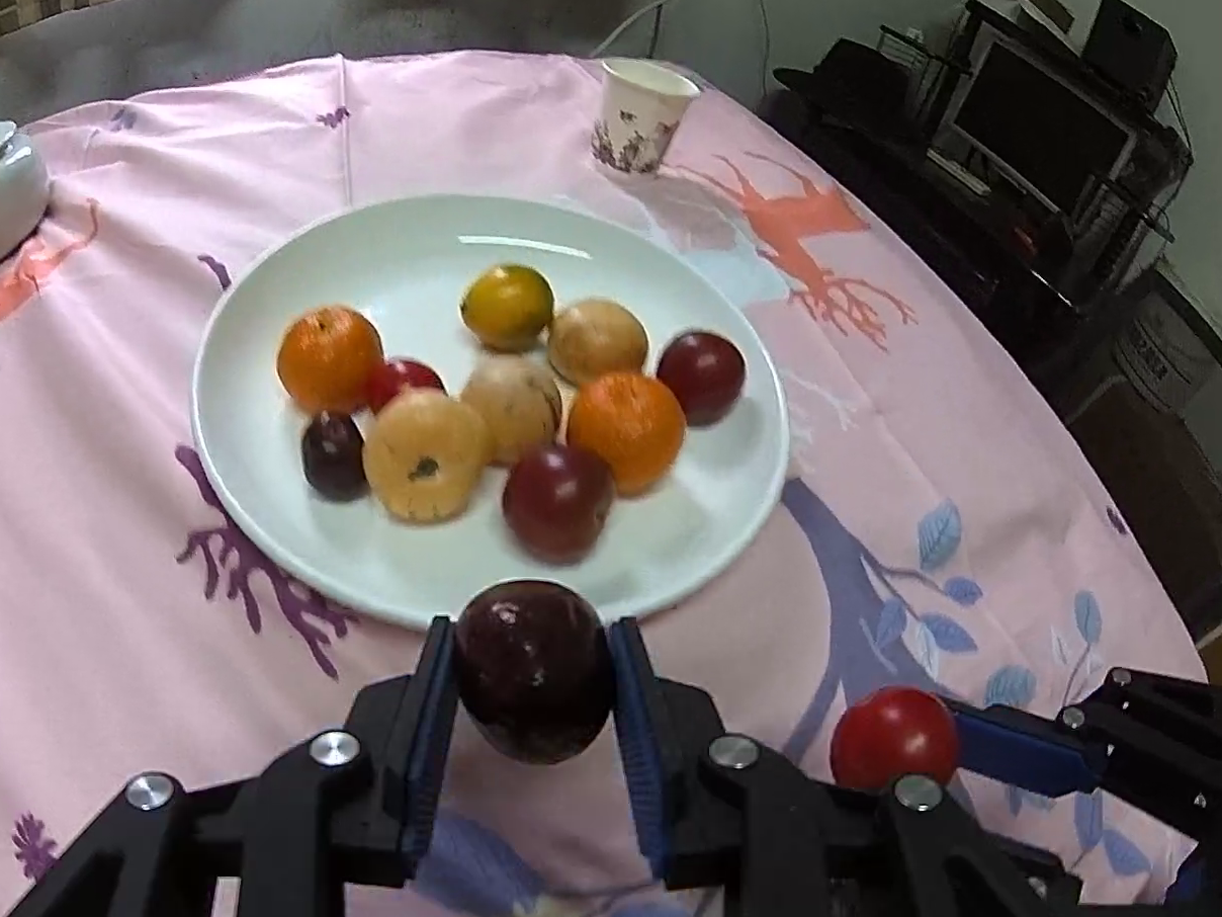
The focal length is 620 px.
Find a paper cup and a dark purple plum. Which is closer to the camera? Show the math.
Paper cup: pixel (643, 121), depth ~ 38.1 cm
Dark purple plum: pixel (532, 683), depth ~ 10.2 cm
Depths: 10.2 < 38.1
Answer: dark purple plum
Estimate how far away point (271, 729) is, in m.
0.181
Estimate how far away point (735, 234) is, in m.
0.390
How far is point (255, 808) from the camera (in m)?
0.066
